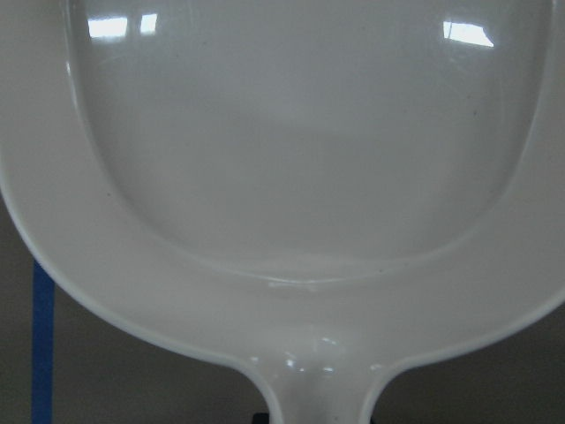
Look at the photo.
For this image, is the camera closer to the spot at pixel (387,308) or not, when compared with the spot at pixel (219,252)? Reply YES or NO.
YES
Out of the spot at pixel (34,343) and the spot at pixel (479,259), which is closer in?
spot at pixel (479,259)
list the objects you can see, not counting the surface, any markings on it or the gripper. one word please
dish
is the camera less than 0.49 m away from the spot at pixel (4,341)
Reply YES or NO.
YES
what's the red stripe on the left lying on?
it's blue, on a dark grey surface
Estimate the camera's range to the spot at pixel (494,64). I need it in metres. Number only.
0.184
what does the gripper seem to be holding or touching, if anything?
looks like the glossy white handle
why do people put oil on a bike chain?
it cuts down friction and helps stop the chain from rusting.
